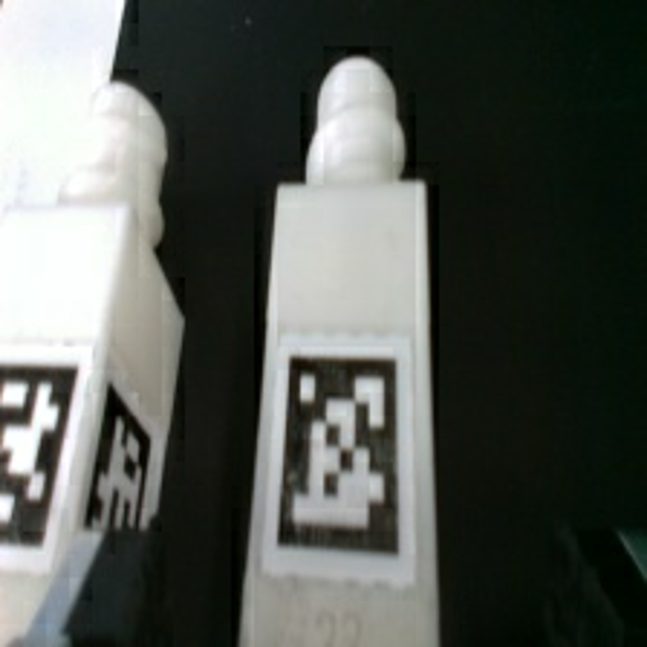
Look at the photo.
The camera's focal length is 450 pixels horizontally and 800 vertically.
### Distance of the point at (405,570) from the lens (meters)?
0.068 m

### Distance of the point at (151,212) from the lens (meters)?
0.114 m

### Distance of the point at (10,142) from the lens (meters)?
0.145 m

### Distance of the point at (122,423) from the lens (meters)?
0.088 m

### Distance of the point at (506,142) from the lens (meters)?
0.128 m

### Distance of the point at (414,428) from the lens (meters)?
0.074 m

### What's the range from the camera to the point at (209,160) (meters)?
0.135 m

